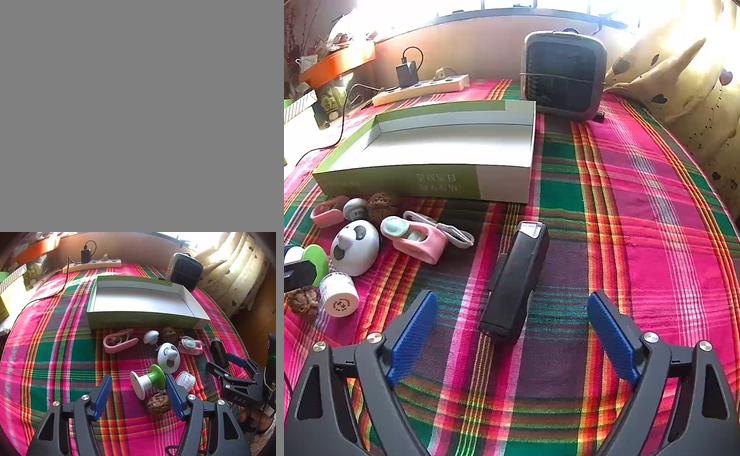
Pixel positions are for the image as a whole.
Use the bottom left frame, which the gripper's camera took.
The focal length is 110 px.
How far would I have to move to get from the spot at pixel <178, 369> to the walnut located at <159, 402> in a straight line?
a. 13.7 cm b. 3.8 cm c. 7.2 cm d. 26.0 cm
c. 7.2 cm
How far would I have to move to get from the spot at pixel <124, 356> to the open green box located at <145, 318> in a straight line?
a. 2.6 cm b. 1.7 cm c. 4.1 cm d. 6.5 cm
d. 6.5 cm
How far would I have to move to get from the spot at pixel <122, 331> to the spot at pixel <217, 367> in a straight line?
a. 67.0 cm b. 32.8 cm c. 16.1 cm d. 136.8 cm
c. 16.1 cm
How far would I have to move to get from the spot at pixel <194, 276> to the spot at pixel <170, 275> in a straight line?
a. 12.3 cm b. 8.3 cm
b. 8.3 cm
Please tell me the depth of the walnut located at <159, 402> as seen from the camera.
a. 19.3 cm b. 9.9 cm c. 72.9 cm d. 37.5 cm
b. 9.9 cm
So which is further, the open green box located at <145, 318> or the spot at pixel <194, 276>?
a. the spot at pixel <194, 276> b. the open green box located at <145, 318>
a. the spot at pixel <194, 276>
